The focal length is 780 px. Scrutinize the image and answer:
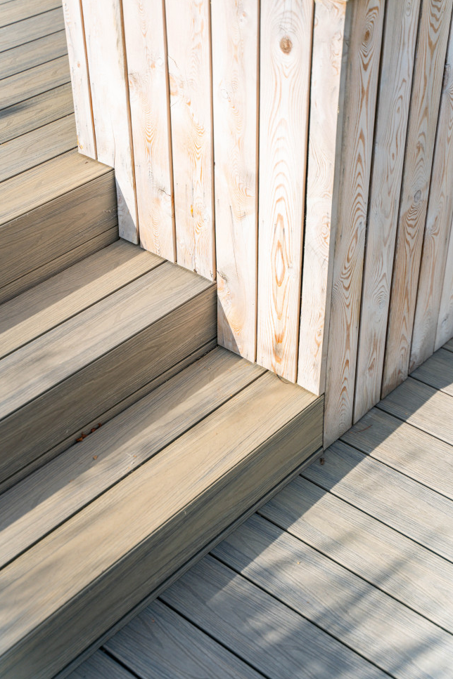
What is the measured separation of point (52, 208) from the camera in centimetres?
213

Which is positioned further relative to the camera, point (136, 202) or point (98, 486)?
point (136, 202)

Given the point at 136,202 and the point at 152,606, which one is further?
the point at 136,202

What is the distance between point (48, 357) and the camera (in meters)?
1.95

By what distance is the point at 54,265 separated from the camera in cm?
220

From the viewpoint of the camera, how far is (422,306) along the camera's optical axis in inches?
93.4

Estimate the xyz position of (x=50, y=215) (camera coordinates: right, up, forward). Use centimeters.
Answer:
(-48, 34, 214)

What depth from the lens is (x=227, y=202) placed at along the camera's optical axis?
6.44ft

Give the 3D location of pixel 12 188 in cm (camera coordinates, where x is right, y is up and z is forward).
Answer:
(-60, 43, 219)

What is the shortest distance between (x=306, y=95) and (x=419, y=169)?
53 centimetres

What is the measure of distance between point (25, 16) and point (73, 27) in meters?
1.09

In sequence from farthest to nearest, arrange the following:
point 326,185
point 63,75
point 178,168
1. point 63,75
2. point 178,168
3. point 326,185

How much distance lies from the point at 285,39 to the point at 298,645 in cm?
133

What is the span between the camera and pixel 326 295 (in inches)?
74.2

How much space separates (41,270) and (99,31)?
659 millimetres

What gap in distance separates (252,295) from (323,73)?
2.15 ft

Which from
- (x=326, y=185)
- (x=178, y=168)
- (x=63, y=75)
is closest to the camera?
(x=326, y=185)

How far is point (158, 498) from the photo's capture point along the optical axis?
5.99 ft

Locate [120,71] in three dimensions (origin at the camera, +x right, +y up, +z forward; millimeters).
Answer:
(-279, 707, 2046)

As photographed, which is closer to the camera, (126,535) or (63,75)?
(126,535)

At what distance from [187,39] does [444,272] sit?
1.08 m

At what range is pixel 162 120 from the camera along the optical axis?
2000 millimetres

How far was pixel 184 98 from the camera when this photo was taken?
1.91m
